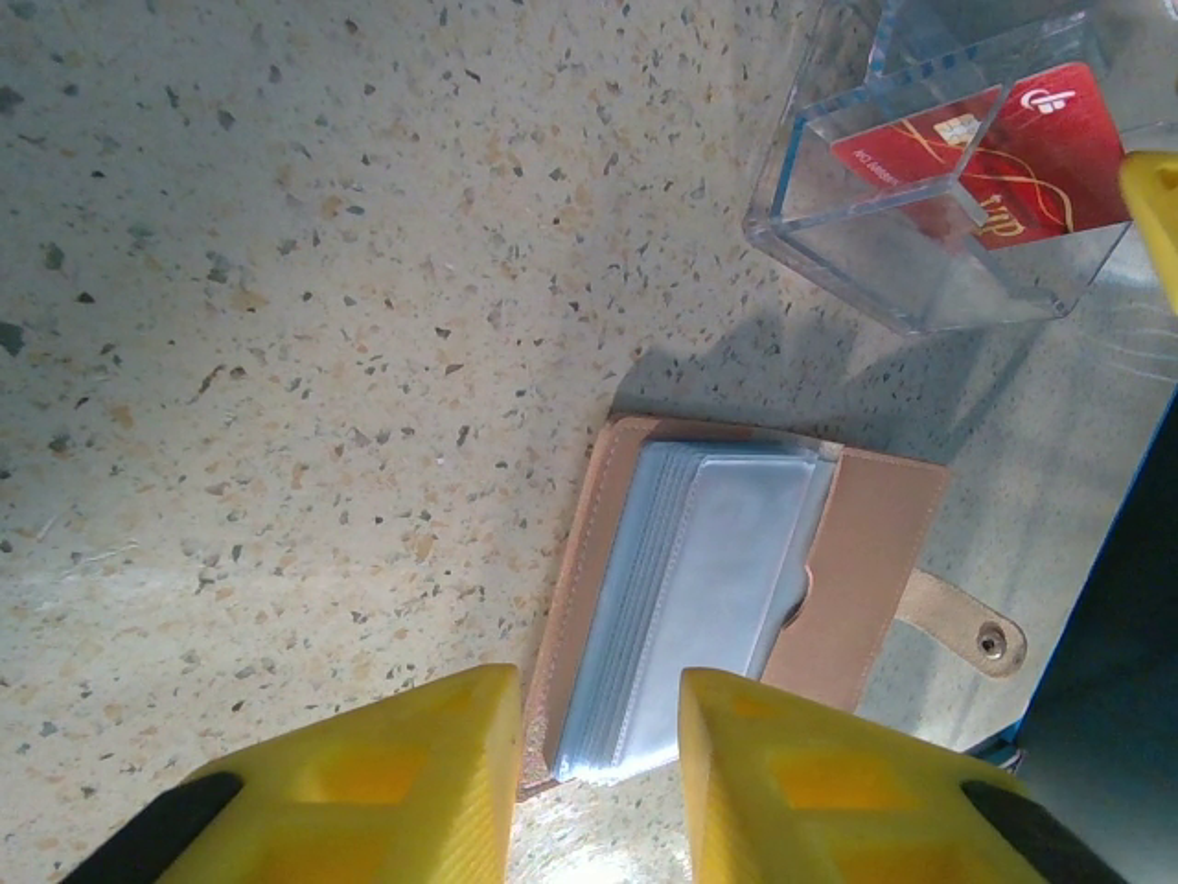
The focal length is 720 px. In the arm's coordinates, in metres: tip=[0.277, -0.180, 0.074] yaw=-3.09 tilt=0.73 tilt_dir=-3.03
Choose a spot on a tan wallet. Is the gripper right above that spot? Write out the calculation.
Tan wallet: pixel (886, 498)
Spot straight below the gripper: (378, 515)
Error right in the image ≈ 0.170 m
Error up in the image ≈ -0.050 m, after correcting for the viewing angle (in raw pixels, the point is above the landing spot)
Image right, in the arm's axes = (cos(yaw), sin(yaw)) = (cos(-3.09), sin(-3.09)) = (-0.999, -0.052)
Image up, in the arm's axes = (-sin(yaw), cos(yaw)) = (0.052, -0.999)
Move = error right × image right + error up × image up = 0.170 × (-0.999, -0.052) + (-0.050) × (0.052, -0.999) = (-0.172, 0.041) m
Target = tip + move = (0.277, -0.180) + (-0.172, 0.041) = (0.105, -0.139) m
Distance to move = √((-0.172)² + 0.041²) = 0.177 m
Lined up (within 0.02 m)? 0.177 ≥ 0.02, so no
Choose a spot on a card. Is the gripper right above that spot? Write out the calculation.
Card: pixel (1040, 174)
Spot straight below the gripper: (378, 515)
Error right in the image ≈ 0.163 m
Error up in the image ≈ 0.057 m
Image right, in the arm's axes = (cos(yaw), sin(yaw)) = (cos(-3.09), sin(-3.09)) = (-0.999, -0.052)
Image up, in the arm's axes = (-sin(yaw), cos(yaw)) = (0.052, -0.999)
Move = error right × image right + error up × image up = 0.163 × (-0.999, -0.052) + 0.057 × (0.052, -0.999) = (-0.160, -0.065) m
Target = tip + move = (0.277, -0.180) + (-0.160, -0.065) = (0.117, -0.245) m
Distance to move = √((-0.160)² + (-0.065)²) = 0.173 m
Lined up (within 0.02 m)? 0.173 ≥ 0.02, so no
